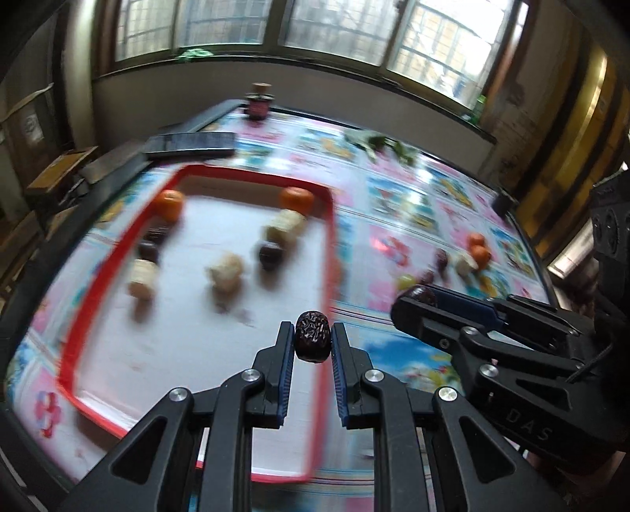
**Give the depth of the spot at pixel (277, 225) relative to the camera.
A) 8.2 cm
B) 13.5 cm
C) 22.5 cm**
C

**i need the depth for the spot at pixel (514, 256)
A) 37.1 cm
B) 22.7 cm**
A

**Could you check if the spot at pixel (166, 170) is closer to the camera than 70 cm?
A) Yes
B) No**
A

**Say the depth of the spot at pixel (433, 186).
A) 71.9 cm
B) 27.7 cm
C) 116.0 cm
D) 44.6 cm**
D

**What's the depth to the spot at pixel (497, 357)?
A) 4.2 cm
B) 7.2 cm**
B

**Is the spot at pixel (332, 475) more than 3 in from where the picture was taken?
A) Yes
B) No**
A

